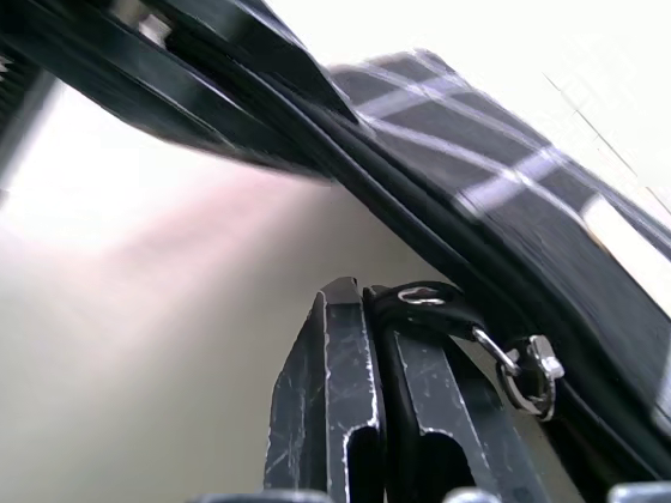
1. Tell me how far into the scene the point at (x=614, y=416) sits, measured from the camera.
That's 0.068 m.
2. Find the depth of the point at (x=499, y=352).
Estimated at 0.071 m.
3. Judging from the image, how far is the point at (x=260, y=7) from the point at (x=291, y=109)?
I get 0.018 m.
4. How much is the distance from the point at (x=499, y=352) to the point at (x=345, y=282)?
About 0.028 m apart.
5. What depth does the camera see the point at (x=260, y=7) at?
That's 0.080 m.
6. Estimate depth: the point at (x=378, y=310).
0.077 m from the camera.
7. Tell me the distance between the camera and the point at (x=345, y=282).
0.084 m or so.
